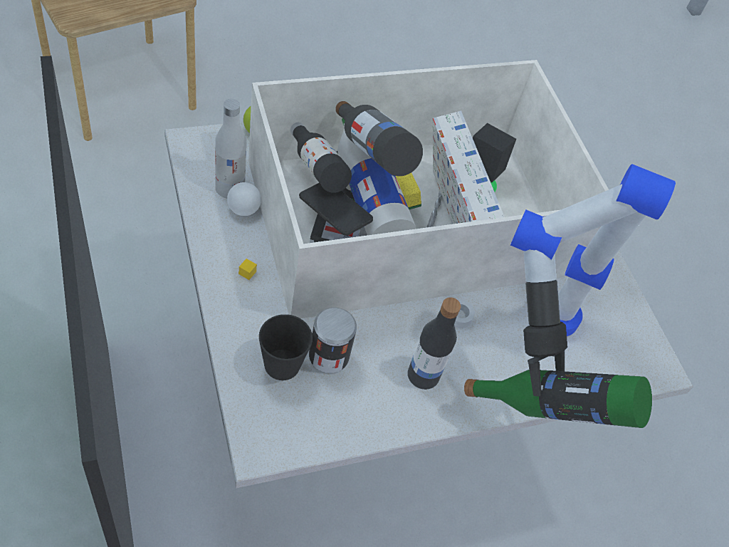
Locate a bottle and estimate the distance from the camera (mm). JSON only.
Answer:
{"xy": [230, 150], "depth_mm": 1630}

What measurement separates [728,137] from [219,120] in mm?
1970

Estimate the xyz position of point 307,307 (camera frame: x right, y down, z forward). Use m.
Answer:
(-0.105, 0.062, 1.573)

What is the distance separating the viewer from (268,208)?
1648 mm

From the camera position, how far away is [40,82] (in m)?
3.022

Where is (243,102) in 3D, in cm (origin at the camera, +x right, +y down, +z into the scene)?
(-43.6, -61.6, 310.4)

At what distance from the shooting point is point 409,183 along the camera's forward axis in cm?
169.5

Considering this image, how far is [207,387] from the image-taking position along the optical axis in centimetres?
242.5

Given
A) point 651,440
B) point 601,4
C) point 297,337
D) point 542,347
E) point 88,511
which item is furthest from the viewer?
point 601,4

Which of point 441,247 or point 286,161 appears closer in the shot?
point 441,247

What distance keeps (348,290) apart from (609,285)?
56.0 centimetres

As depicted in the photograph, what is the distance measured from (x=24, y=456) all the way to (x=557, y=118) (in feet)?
5.187

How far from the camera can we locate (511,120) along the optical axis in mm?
1916

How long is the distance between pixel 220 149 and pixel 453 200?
0.462m

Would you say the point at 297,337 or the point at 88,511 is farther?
the point at 88,511

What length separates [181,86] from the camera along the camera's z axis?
3.108 metres

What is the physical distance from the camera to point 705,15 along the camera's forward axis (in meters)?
3.832

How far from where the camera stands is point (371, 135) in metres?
1.484
